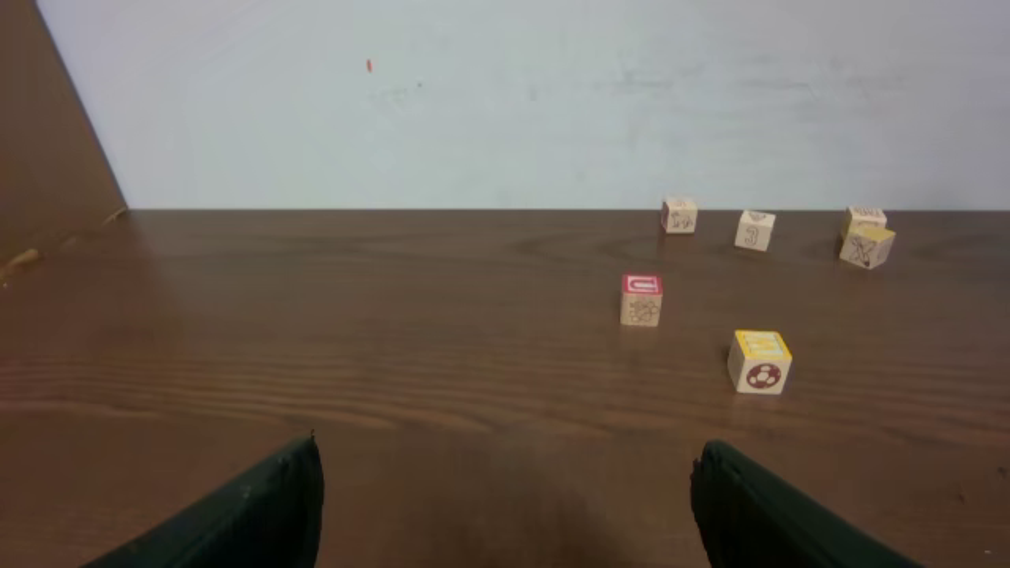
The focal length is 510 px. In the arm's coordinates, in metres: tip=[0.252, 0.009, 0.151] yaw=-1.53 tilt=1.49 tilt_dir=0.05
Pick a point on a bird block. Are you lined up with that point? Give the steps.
Bird block: at (759, 363)
Where the gripper would land if it went straight down: below the picture
Offset right in the picture ≈ 0.155 m
Offset up in the picture ≈ 0.189 m
Picture right, in the arm's axes = (cos(yaw), sin(yaw)) = (cos(-1.53), sin(-1.53)) = (0.041, -0.999)
Picture up, in the arm's axes = (-sin(yaw), cos(yaw)) = (0.999, 0.041)
Move = offset right · picture right + offset up · picture up = 0.155 · (0.041, -0.999) + 0.189 · (0.999, 0.041) = (0.195, -0.147) m
Goal = tip + move = (0.252, 0.009) + (0.195, -0.147) = (0.447, -0.138) m
Length of the move = √(0.195² + (-0.147)²) = 0.244 m
Lined up (within 0.02 m)? 0.244 ≥ 0.02, so no
